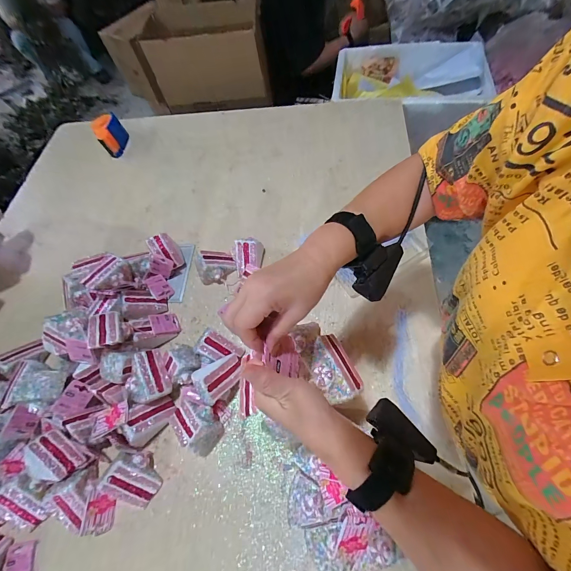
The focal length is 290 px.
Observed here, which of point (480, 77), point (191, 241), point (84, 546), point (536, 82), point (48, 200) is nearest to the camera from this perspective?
point (536, 82)

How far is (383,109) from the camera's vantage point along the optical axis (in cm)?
91.6

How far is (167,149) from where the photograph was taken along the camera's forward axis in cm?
89.9

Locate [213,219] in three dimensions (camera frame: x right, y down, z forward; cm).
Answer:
(-18.7, -17.3, 76.2)

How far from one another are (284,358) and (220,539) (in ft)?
1.202

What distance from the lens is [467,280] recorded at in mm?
287

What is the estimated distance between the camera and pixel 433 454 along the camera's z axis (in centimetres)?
29.2

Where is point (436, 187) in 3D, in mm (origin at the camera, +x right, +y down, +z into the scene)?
(171, -111, 321)

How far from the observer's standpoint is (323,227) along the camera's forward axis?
32.6cm

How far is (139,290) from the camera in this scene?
25.33 inches

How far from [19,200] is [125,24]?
43.97 inches

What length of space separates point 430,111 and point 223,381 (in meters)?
1.021

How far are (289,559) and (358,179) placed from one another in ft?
2.721

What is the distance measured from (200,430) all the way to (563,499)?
0.447 meters

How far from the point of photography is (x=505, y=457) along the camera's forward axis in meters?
0.228

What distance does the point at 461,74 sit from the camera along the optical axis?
923 mm

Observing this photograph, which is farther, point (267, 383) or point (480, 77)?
point (480, 77)

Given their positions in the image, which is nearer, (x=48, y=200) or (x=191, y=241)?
(x=191, y=241)

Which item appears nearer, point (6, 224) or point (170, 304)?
point (170, 304)

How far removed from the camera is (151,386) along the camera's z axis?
20.48 inches

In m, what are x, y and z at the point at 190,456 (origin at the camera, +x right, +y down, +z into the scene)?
(-0.168, 0.303, 0.514)

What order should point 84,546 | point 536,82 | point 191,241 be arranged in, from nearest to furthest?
point 536,82, point 84,546, point 191,241

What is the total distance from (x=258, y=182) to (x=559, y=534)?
813 millimetres
